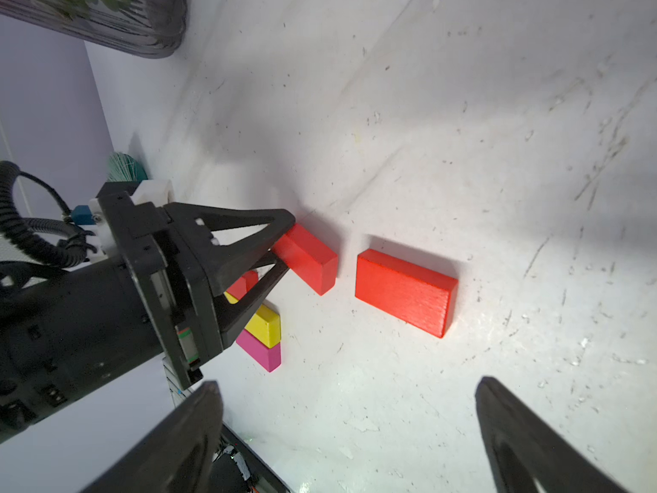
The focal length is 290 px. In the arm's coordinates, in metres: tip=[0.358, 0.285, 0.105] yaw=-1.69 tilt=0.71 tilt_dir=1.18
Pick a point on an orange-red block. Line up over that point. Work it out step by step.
Orange-red block: pixel (404, 284)
Where the gripper would land: (438, 303)
Offset right in the picture ~ -0.020 m
Offset up in the picture ~ 0.004 m
Picture right, in the arm's axes = (cos(yaw), sin(yaw)) = (cos(-1.69), sin(-1.69)) = (-0.119, -0.993)
Picture up, in the arm's axes = (-sin(yaw), cos(yaw)) = (0.993, -0.119)
Move = offset right * picture right + offset up * picture up = -0.020 * (-0.119, -0.993) + 0.004 * (0.993, -0.119) = (0.006, 0.019) m
New position = tip + move = (0.358, 0.285) + (0.006, 0.019) = (0.364, 0.304) m
Distance to move = sqrt(0.006**2 + 0.019**2) = 0.01992 m
Lined up before moving (within 0.02 m)? 0.01992 < 0.02, so yes
